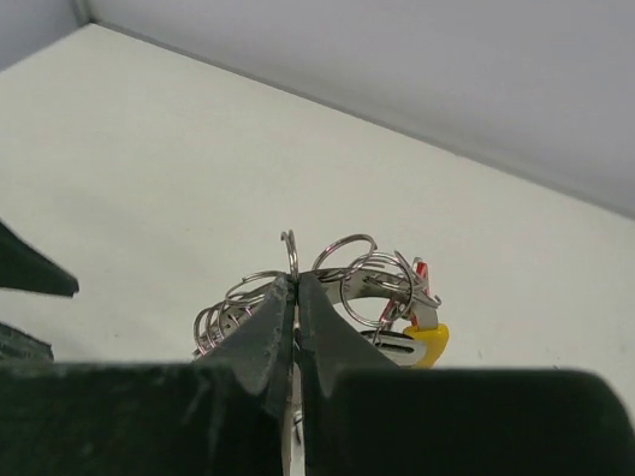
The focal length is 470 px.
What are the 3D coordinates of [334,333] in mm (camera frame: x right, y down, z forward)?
(3, 19, 95)

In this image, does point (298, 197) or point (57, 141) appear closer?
point (298, 197)

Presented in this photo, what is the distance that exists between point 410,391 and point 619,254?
638 mm

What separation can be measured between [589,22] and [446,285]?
0.325m

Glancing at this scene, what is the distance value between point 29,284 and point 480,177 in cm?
54.7

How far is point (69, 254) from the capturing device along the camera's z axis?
1.673ft

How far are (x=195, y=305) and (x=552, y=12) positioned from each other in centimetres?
50.2

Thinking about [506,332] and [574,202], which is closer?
[506,332]

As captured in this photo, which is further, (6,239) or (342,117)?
(342,117)

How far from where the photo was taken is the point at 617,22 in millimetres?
495

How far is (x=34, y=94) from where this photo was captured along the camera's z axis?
69.1cm

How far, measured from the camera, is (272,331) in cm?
9.6

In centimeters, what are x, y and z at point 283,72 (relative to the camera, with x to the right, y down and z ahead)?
(-5.5, -26.6, 74.4)

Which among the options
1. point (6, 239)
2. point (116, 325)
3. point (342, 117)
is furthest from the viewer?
point (342, 117)

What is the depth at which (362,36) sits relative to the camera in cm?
64.0

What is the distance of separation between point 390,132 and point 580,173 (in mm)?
259

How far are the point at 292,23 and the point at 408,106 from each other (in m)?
0.208

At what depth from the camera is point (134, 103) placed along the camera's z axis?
691mm

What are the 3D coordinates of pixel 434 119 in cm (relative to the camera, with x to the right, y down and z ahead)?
(16.8, -17.0, 67.3)

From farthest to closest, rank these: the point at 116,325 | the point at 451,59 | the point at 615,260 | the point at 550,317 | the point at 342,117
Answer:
1. the point at 342,117
2. the point at 451,59
3. the point at 615,260
4. the point at 550,317
5. the point at 116,325

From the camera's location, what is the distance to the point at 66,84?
2.336 ft

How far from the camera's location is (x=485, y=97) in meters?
0.619

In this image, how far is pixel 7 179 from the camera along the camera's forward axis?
0.575 meters
